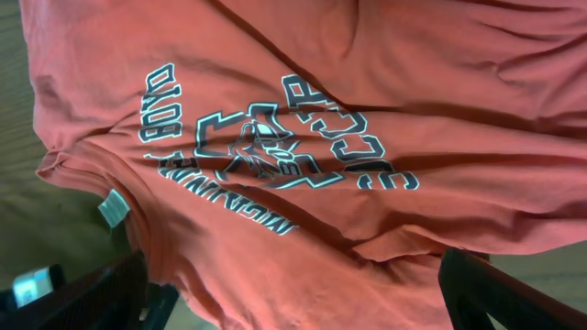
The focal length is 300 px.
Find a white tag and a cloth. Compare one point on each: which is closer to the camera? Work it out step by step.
White tag: at (115, 209), depth ≈ 34.8 cm
Cloth: at (325, 137), depth ≈ 30.0 cm
Comparison: 30.0 < 34.8
Closer to the camera: cloth
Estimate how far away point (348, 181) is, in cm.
29.8
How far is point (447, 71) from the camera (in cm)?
27.6
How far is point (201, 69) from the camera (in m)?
0.313
